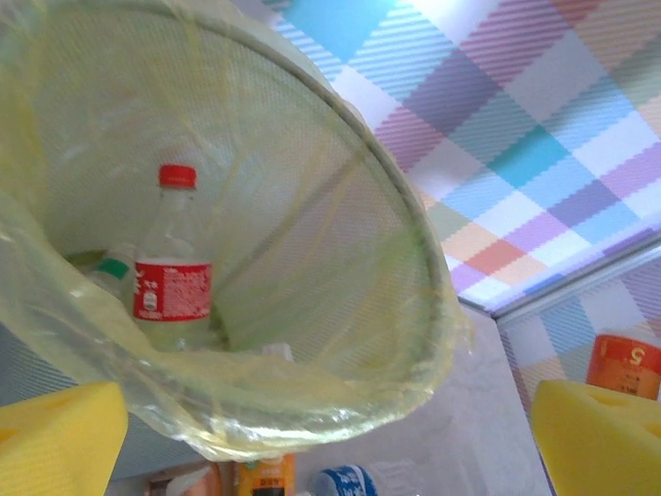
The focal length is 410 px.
Centering the tool tip on the red label located at (172, 293) calls for a sideways translation of 11.9 cm to the left.
The along-axis distance from the fingertips to the red label located at (172, 293) works out to 20.3 cm.
